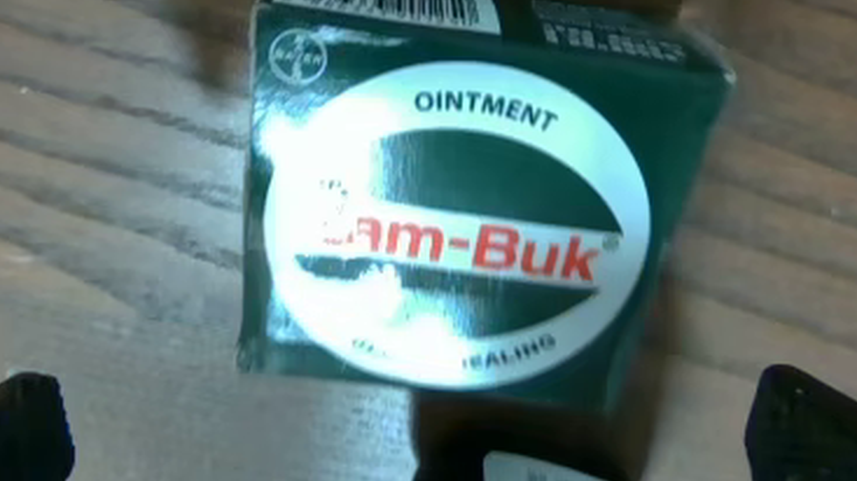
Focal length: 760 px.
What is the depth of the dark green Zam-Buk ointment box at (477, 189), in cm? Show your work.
Real size ≈ 6.0 cm
Edges: (249, 165), (679, 212)
Size in pixels = sqrt((679 - 249)^2 + (212 - 165)^2) = 433 px
Depth = focal length * real size / size in pixels = 760 * 6.0 / 433 = 10.5 cm
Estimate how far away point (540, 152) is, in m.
0.102
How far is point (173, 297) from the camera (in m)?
0.151
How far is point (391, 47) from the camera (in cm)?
9.7
